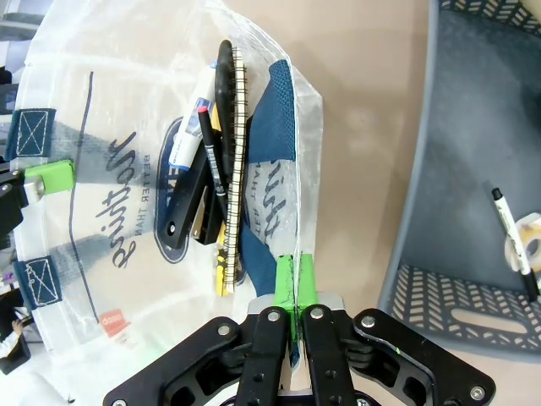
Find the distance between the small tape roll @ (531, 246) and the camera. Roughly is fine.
It's 9in away.

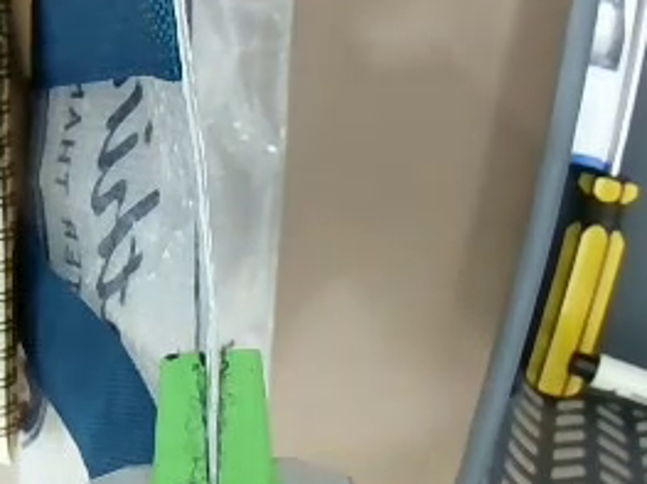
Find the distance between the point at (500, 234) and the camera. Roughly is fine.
It's 13in away.

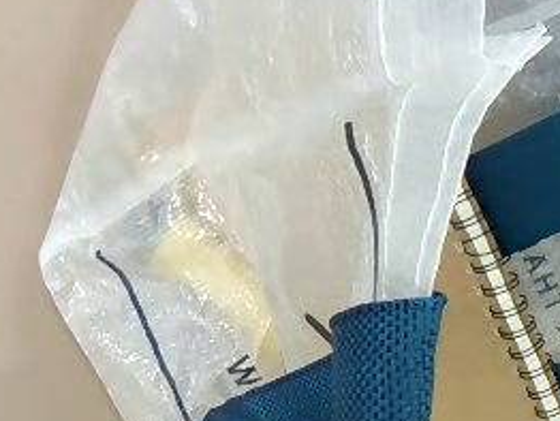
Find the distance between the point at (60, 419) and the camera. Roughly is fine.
It's 13in away.

